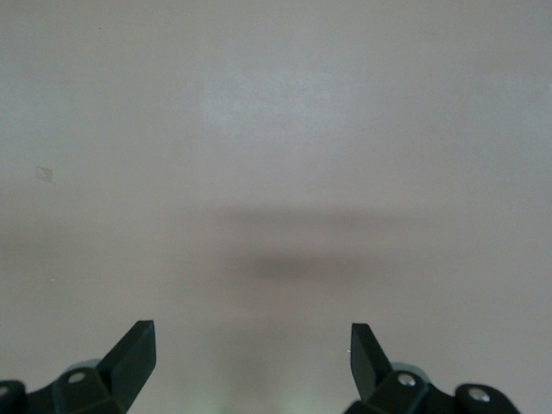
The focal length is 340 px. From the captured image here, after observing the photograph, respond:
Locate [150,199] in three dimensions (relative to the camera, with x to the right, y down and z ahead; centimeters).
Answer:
(-22.0, -1.5, 57.4)

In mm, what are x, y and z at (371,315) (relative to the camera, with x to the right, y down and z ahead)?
(166, 190, 593)

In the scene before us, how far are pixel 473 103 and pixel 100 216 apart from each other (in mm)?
649

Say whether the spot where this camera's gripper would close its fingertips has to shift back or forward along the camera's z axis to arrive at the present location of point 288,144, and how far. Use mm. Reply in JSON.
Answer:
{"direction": "forward", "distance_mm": 384}

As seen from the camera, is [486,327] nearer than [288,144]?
No

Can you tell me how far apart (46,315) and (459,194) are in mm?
772

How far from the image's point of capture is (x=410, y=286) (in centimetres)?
58.0

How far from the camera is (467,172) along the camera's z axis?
1.782 ft

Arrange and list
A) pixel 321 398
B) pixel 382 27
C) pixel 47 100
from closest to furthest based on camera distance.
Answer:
pixel 382 27, pixel 47 100, pixel 321 398

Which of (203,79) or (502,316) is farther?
(502,316)

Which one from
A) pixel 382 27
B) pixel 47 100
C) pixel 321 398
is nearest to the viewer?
pixel 382 27

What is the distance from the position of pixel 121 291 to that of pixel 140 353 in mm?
533

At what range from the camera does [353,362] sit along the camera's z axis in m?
0.147

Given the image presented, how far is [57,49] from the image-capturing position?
1.765ft

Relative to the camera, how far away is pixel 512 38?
0.506 m

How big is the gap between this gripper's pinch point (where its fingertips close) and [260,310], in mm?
454

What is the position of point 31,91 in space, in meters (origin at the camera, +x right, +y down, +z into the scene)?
(-0.412, -0.194, 0.552)

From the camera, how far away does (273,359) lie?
2.019ft

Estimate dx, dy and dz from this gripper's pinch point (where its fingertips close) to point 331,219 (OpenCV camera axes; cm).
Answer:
(10.1, -4.1, 40.3)

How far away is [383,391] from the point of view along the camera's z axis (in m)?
0.101

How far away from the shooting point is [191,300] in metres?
0.602

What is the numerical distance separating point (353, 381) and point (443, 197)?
0.371 meters

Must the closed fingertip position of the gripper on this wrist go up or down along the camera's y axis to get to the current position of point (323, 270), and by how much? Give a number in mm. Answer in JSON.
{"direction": "down", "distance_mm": 48}

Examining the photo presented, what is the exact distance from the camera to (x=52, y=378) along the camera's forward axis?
0.641m

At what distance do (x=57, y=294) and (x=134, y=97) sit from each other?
0.388m

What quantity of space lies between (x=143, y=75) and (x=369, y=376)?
1.844 feet

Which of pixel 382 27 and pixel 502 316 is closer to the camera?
pixel 382 27
